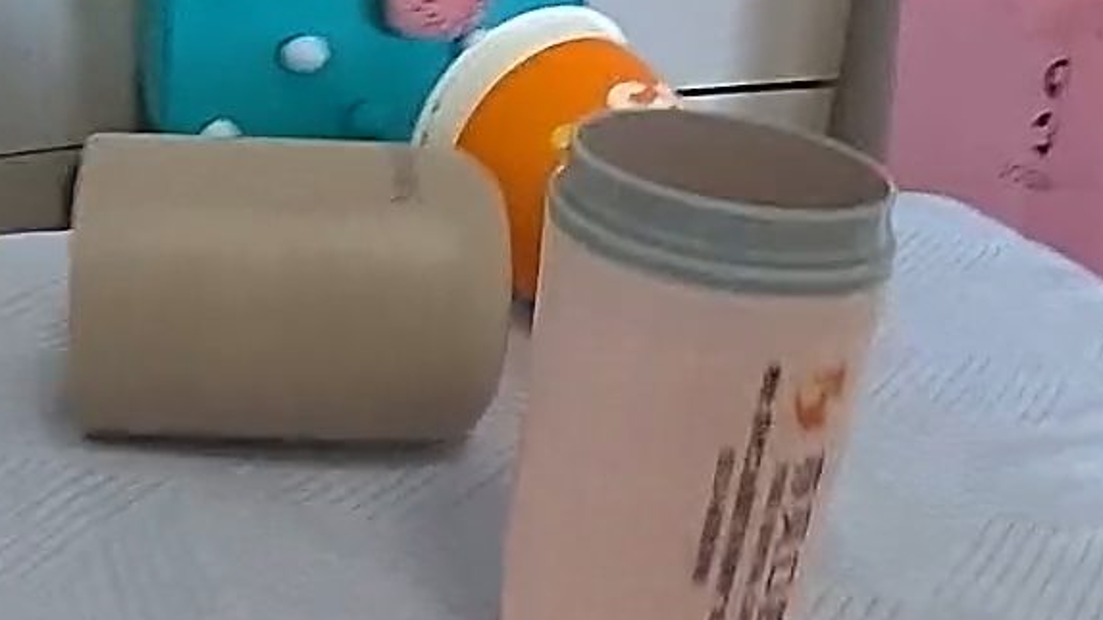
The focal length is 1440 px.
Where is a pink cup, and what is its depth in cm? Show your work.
Location: (697, 443)
Edges: (521, 409), (838, 452)
Size in pixels = sqrt((838 - 521)**2 + (452 - 409)**2) = 320 px
True size ~ 5.7 cm
Distance from the camera = focal length * true size / size in pixels = 1440 * 5.7 / 320 = 25.6 cm
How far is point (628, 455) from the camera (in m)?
0.245
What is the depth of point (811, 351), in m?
0.233
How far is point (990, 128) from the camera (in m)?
1.101
